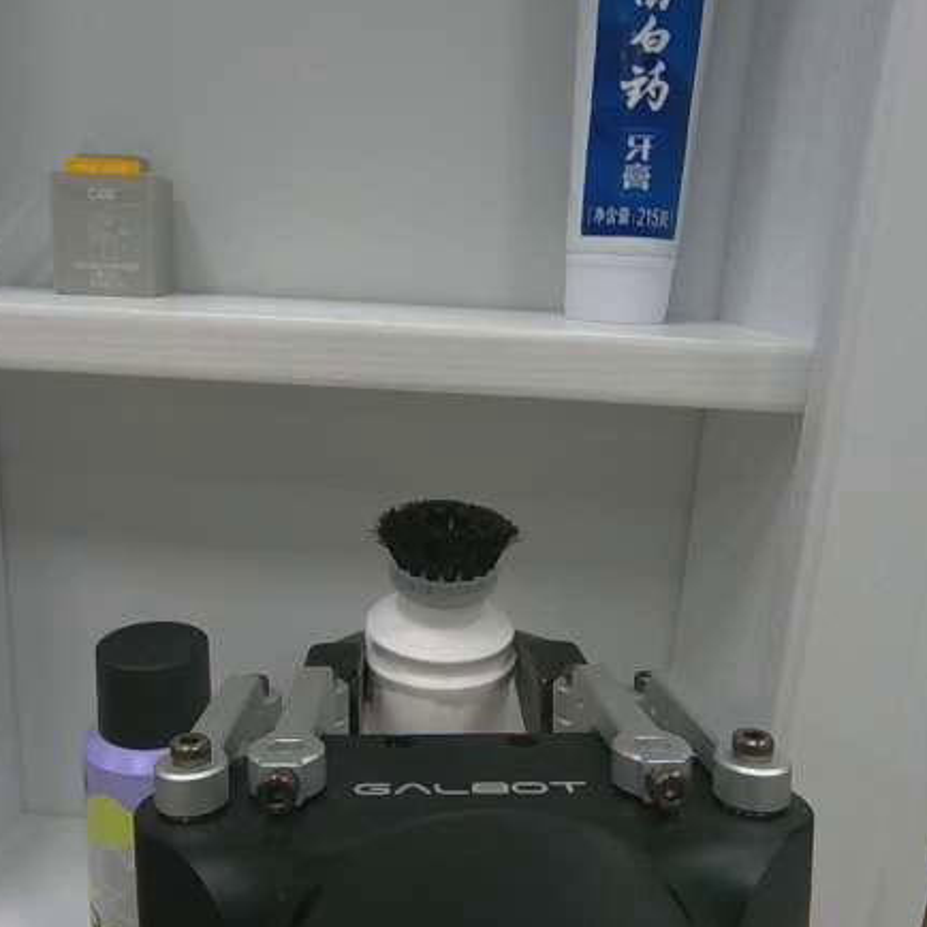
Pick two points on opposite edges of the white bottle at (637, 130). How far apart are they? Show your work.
Physical size: about 3.2 cm
Endpoints: (575, 126), (688, 135)
Apparent size = sqrt((688 - 575)^2 + (135 - 126)^2) = 113 px
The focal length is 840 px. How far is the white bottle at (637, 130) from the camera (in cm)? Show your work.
Distance from the camera = focal length * physical size / apparent size = 840 * 3.2 / 113 = 23.8 cm
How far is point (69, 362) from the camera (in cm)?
21.8
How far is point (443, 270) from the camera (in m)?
0.29
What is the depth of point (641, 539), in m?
0.32
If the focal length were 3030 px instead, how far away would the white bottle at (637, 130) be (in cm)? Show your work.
Distance from the camera = focal length * physical size / apparent size = 3030 * 3.2 / 113 = 85.8 cm
